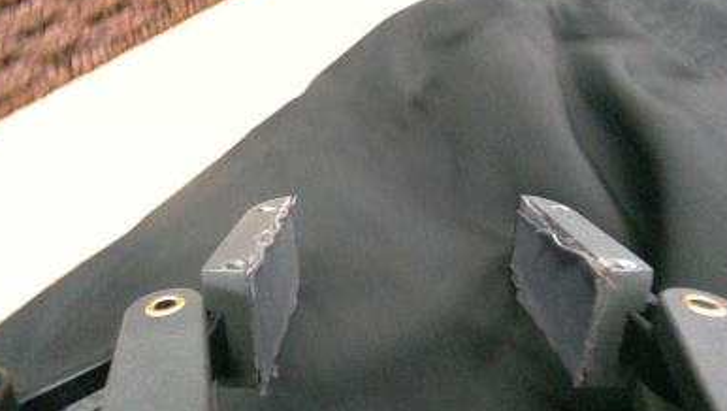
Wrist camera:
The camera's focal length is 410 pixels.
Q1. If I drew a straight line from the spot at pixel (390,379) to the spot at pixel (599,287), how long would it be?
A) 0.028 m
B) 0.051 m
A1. B

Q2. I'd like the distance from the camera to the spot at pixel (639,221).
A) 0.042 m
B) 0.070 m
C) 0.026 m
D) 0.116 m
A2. D

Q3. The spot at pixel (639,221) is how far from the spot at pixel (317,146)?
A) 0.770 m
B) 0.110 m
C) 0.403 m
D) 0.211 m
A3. B

